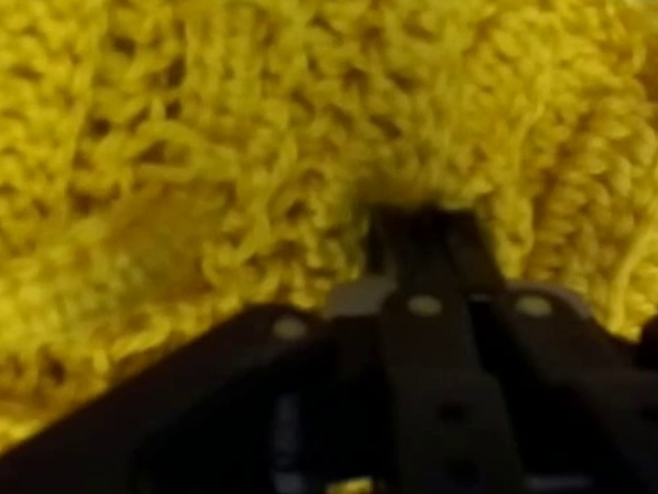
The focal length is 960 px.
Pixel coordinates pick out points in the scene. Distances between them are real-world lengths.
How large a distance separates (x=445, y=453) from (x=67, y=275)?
77 mm

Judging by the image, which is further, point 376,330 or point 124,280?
point 124,280

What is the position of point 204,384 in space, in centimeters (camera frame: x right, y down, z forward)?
(-1.4, 1.5, 10.9)

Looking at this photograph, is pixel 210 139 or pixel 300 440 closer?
pixel 300 440

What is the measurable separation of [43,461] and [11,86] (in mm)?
74

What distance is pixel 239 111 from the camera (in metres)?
0.154

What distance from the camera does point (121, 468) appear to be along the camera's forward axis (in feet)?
0.313

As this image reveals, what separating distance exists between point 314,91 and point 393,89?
1.3 centimetres

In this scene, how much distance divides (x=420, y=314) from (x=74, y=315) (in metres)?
0.057

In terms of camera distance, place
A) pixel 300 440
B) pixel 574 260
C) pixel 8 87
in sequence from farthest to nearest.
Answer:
pixel 574 260, pixel 8 87, pixel 300 440

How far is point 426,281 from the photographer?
13.8 cm

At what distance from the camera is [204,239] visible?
155mm

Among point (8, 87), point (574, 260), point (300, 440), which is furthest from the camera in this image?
point (574, 260)

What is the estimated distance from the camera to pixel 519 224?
167 millimetres

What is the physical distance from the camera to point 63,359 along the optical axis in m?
0.153

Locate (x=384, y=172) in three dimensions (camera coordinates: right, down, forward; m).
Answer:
(0.009, -0.012, 0.159)

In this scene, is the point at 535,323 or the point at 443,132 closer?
the point at 535,323

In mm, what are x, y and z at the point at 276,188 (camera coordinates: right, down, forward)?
(-9, -10, 156)

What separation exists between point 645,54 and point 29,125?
0.346 feet

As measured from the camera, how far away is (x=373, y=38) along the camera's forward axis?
0.515 feet

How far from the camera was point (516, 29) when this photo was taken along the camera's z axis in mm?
163

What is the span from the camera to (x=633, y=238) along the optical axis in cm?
16.8
